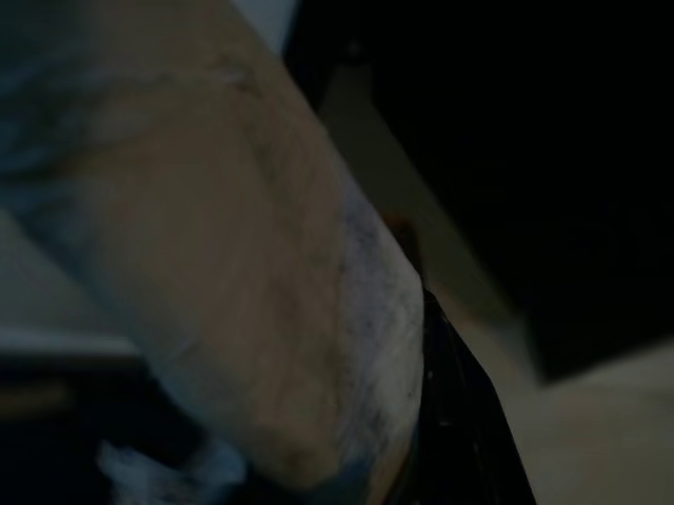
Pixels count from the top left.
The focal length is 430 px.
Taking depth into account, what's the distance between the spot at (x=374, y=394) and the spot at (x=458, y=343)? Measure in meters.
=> 0.029 meters.
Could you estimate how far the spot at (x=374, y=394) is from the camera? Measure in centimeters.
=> 6.2 centimeters.
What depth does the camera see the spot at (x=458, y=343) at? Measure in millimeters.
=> 84 millimeters.
